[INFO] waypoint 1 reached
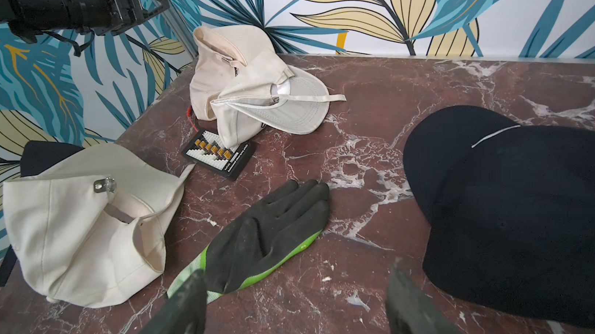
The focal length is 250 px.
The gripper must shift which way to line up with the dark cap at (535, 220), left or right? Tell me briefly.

Pretty sure it's right.

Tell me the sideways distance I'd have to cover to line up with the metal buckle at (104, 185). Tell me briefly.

Roughly 275mm left.

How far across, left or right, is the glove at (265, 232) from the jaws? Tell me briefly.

Roughly 43mm left for the glove at (265, 232).

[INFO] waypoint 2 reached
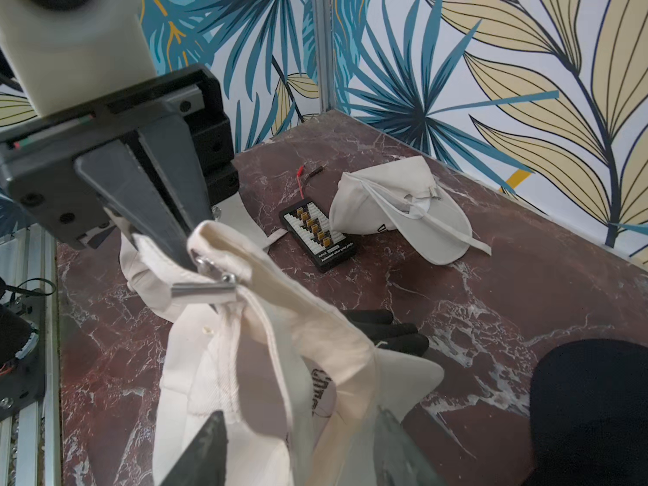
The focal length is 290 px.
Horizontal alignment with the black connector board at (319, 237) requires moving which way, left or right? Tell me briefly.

Pretty sure it's right.

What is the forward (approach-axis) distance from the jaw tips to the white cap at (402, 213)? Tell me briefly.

Something like 331mm.

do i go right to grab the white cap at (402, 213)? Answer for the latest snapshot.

Yes

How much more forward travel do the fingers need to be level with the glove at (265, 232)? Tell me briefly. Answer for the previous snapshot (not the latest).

About 186mm along the axis.

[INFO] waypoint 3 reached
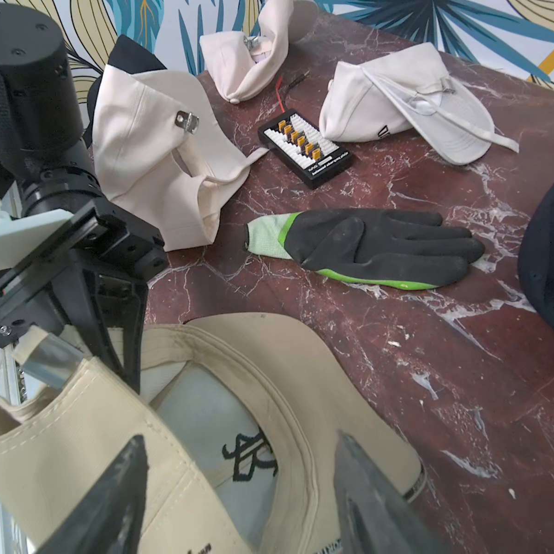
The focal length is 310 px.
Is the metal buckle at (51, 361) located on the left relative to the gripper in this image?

Yes

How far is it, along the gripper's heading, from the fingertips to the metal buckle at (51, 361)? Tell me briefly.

About 56mm, forward only.

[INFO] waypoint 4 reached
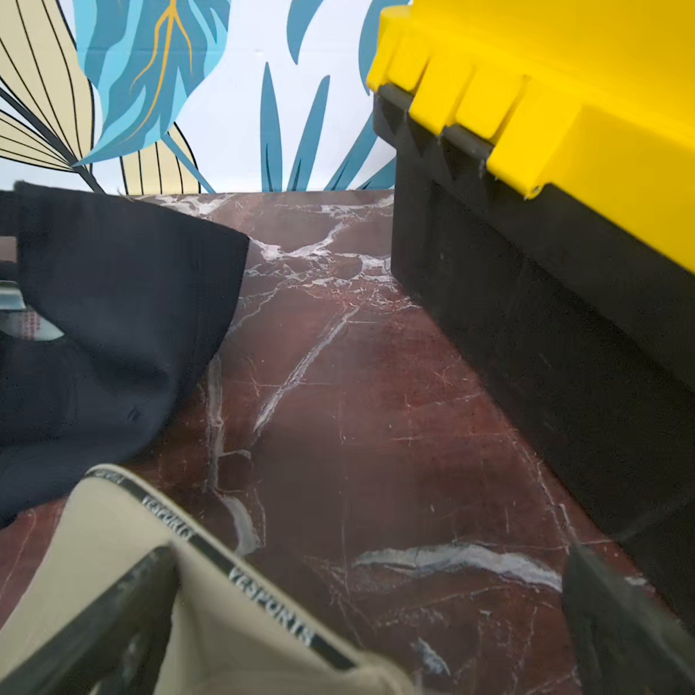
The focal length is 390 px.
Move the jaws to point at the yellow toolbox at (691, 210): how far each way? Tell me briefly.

You'd go 82mm right and 71mm up.

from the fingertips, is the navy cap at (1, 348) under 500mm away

Yes

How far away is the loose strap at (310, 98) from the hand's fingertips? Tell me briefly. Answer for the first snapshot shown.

roughly 388mm

